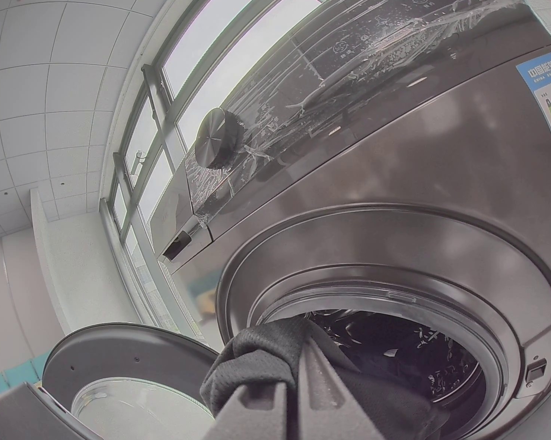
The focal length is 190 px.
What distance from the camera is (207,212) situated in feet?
0.716

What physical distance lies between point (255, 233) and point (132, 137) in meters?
2.953

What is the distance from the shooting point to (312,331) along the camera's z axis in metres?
0.080

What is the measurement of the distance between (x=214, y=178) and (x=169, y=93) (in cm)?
194.9

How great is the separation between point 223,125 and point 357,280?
0.581ft

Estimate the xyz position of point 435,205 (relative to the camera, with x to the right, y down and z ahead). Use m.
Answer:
(0.100, -0.011, 0.098)

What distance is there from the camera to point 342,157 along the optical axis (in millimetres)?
125

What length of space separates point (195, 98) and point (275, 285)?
1.646m

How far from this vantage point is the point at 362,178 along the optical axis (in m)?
0.121

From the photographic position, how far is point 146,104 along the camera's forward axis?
5.815 ft

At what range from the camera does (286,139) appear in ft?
0.463

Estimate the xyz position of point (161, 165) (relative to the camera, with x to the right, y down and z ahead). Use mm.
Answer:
(-1137, -556, 1758)

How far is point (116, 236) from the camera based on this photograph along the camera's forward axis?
9.405 ft

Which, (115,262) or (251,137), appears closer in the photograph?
(251,137)

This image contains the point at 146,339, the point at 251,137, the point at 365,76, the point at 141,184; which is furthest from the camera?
the point at 141,184

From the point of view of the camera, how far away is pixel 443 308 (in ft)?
0.342

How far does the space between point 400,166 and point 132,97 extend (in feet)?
9.445

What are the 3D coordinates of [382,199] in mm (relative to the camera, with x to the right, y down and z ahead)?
(70, -14, 117)

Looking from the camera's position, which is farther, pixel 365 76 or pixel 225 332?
pixel 225 332

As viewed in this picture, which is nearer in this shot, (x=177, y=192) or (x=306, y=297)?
(x=306, y=297)

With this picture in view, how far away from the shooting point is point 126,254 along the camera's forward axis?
2814 millimetres

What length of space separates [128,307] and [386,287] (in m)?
3.588

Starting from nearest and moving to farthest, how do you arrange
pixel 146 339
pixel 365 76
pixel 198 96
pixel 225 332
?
pixel 365 76 → pixel 146 339 → pixel 225 332 → pixel 198 96
